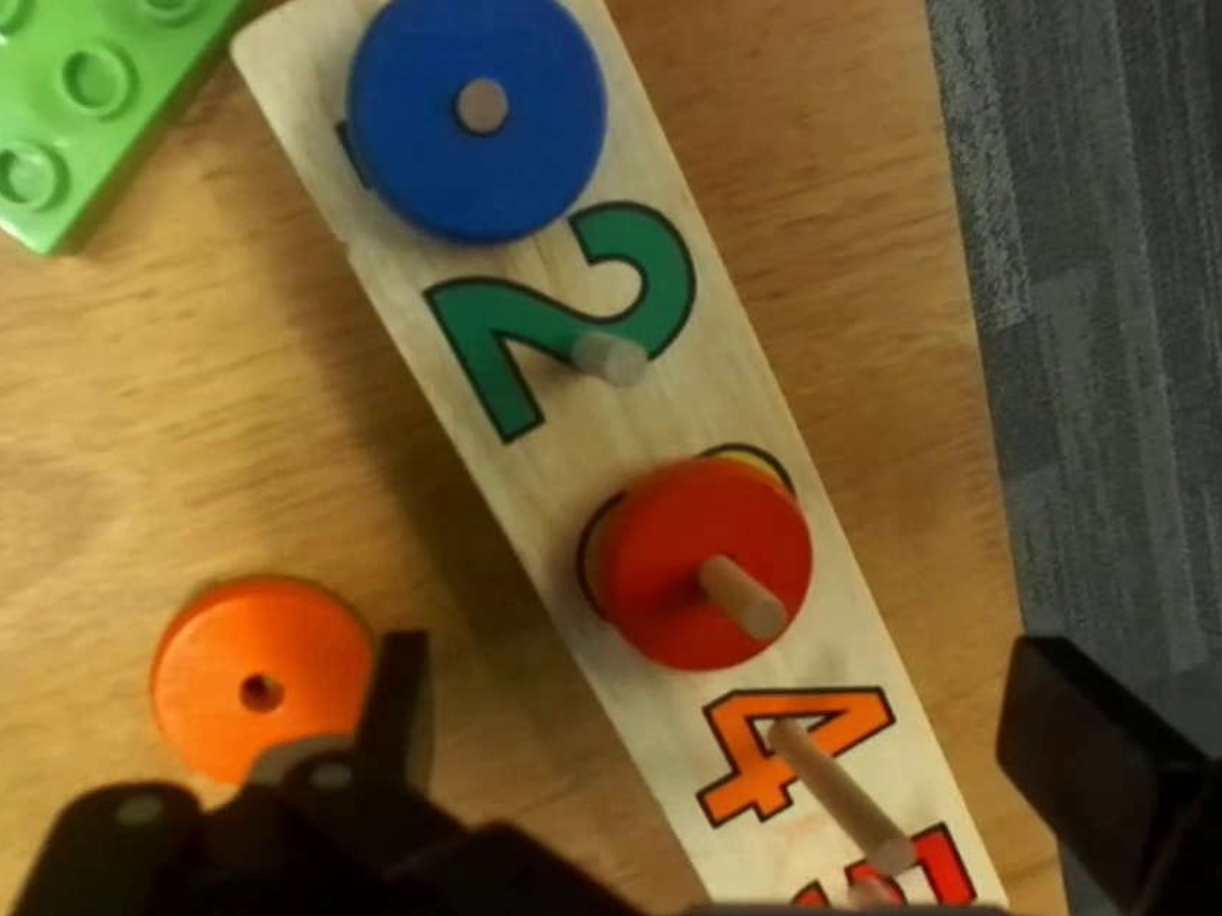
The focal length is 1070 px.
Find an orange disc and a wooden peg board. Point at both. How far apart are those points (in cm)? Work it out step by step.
Orange disc: pixel (267, 650), depth ≈ 18.1 cm
Wooden peg board: pixel (558, 434), depth ≈ 17.9 cm
Difference across the image ≈ 6.1 cm
Depth difference = 18.1 − 17.9 = 0.2 cm
Distance = √(difference across the image² + depth difference²) = √(6.1² + 0.2²) = 6.1 cm
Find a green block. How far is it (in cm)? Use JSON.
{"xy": [15, 89], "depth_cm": 14.5}
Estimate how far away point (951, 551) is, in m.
0.211
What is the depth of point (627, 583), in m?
0.182
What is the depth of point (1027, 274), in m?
1.133
